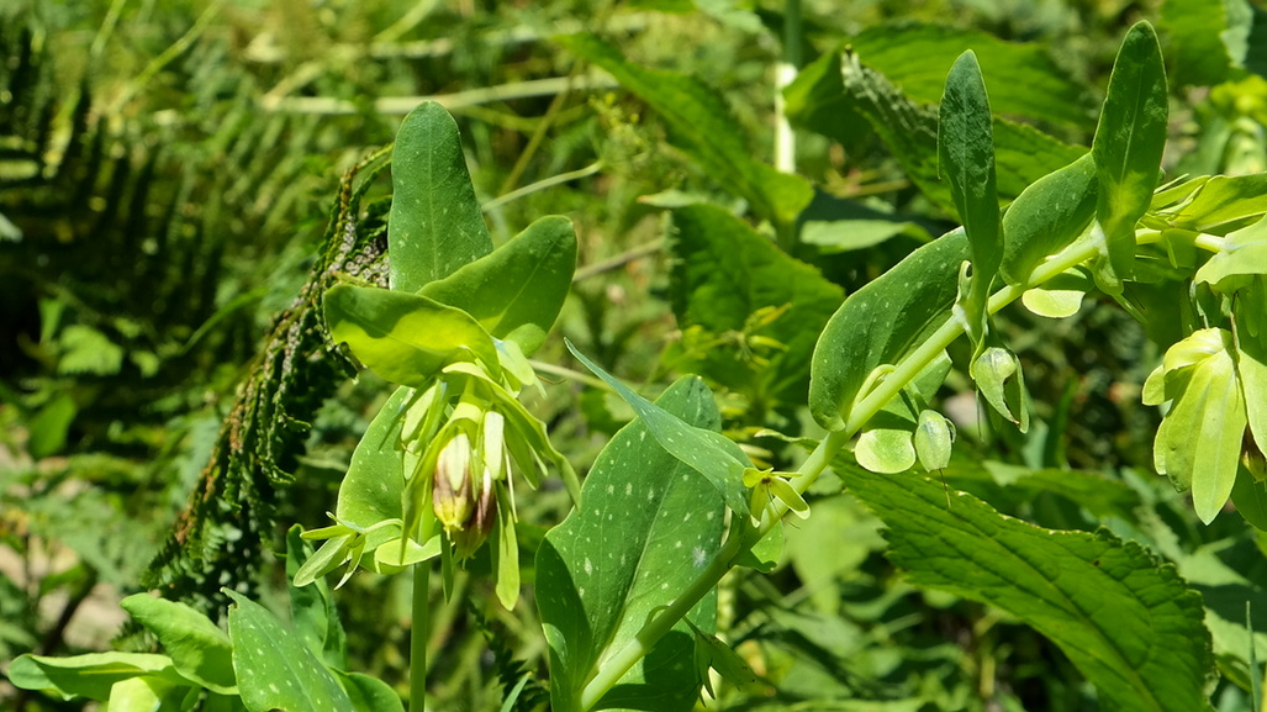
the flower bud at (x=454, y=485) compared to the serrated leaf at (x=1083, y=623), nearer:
The flower bud
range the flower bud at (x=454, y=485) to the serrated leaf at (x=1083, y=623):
15cm
